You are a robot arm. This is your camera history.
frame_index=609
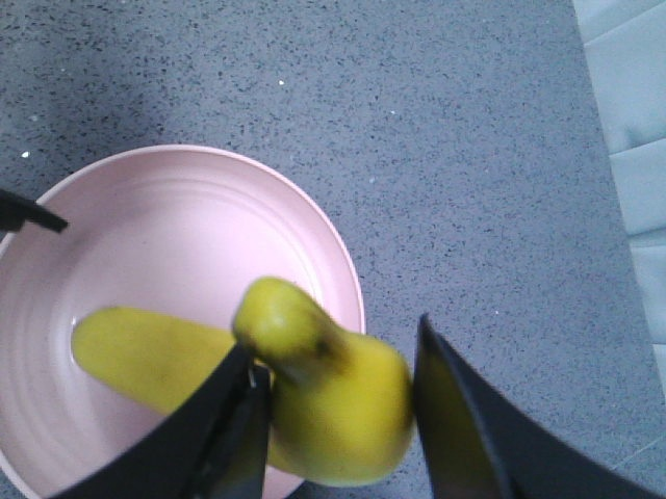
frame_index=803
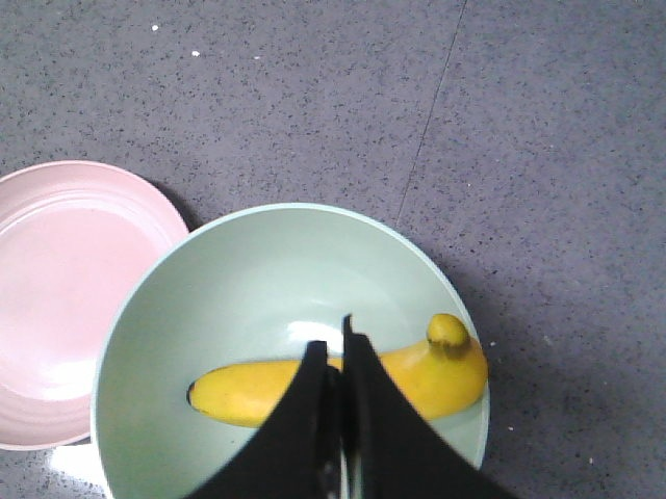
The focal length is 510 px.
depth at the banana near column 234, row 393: 30.0 cm.
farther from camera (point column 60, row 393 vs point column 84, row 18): Point column 84, row 18.
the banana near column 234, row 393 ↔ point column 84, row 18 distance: 36.2 cm.
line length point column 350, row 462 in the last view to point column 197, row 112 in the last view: 37.4 cm.
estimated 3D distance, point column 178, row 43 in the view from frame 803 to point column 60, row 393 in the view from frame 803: 29.4 cm.
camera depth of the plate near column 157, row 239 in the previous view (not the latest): 28.0 cm.
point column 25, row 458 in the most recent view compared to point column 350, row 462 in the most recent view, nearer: Point column 350, row 462 in the most recent view.
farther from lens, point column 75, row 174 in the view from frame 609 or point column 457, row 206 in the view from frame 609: Point column 457, row 206 in the view from frame 609.
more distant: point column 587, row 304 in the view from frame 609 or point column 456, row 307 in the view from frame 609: Point column 587, row 304 in the view from frame 609.
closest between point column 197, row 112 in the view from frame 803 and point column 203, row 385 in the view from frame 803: Point column 203, row 385 in the view from frame 803.
